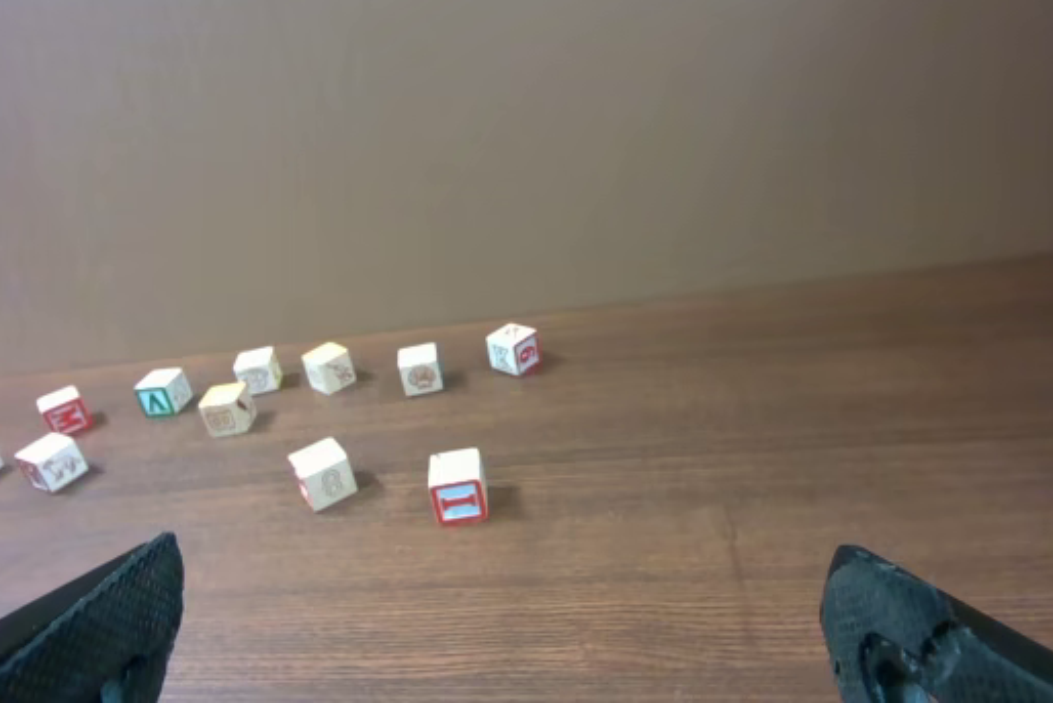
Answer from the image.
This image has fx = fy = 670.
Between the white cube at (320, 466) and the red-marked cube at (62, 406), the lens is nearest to the white cube.
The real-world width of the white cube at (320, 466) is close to 30 millimetres.
